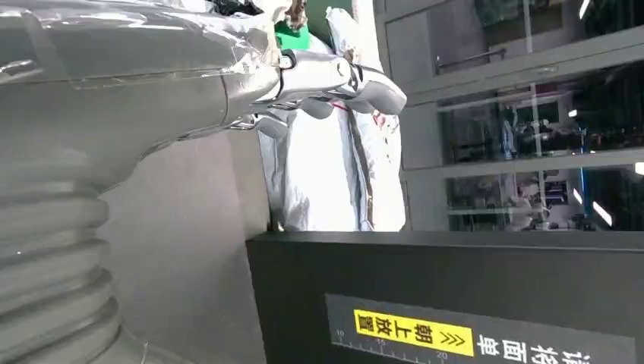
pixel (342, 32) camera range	18.2 in
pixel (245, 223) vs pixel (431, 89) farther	pixel (431, 89)
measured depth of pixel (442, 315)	9.0 in
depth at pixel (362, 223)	17.4 in
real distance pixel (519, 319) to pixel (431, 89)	81.5 in
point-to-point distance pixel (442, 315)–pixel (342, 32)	15.5 in
